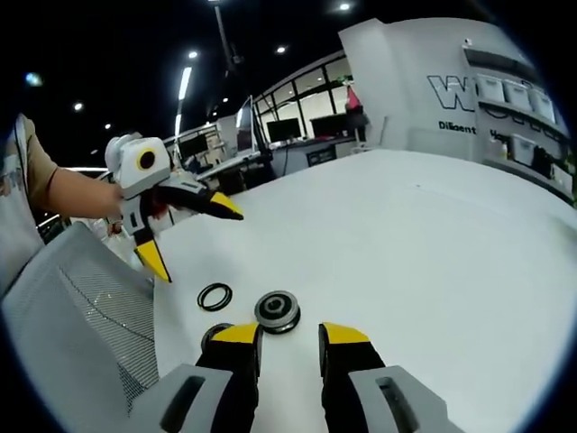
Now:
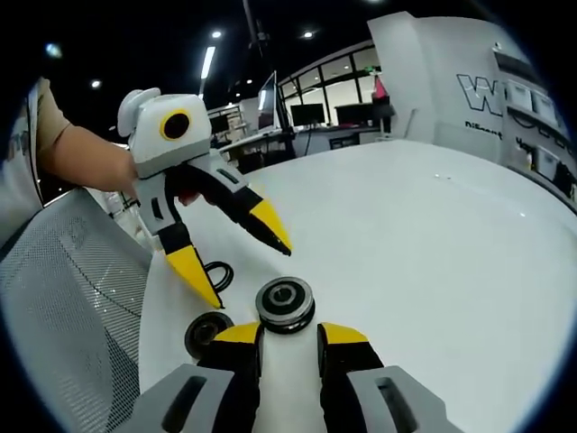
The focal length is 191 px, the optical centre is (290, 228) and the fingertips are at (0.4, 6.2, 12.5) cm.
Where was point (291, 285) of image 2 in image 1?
[280, 297]
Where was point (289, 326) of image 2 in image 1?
[282, 328]
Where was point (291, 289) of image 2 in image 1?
[281, 300]
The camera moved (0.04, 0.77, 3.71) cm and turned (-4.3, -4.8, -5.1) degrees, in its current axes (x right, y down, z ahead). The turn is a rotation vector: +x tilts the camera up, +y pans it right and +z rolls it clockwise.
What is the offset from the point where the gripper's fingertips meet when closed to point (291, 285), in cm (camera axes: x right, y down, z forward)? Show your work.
In image 1: (280, 297)
Lens distortion: small
With the camera's turn undone = (280, 297) rotated by (4.3, 4.8, 5.1) degrees = (291, 281)
Parallax in y = 281 − 285 = -4 px, too small to triangulate
Depth by eye ≈ 13.7 cm
Right of the camera = (x − centre x) × depth ÷ focal length = (291 − 290) × 13.7 ÷ 191 = 0.1 cm
Down from the camera = (y − centre y) × depth ÷ focal length = (285 − 228) × 13.7 ÷ 191 = 4.1 cm
Offset = (right, down, depth) − fingertips = (0.1, 4.1, 13.7) − (0.4, 6.2, 12.5) = (-0.3, -2.1, 1.2) cm
Between the fingers? no
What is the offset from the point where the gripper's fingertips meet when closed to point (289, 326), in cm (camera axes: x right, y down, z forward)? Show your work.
In image 1: (282, 328)
Lens distortion: too large to triangulate
Depth by eye ≈ 11.7 cm
Right of the camera ≈ -0.1 cm
Down from the camera ≈ 6.6 cm
Offset = (right, down, depth) − fingertips = (-0.1, 6.6, 11.7) − (0.4, 6.2, 12.5) = (-0.5, 0.4, -0.8) cm
Between the fingers? yes
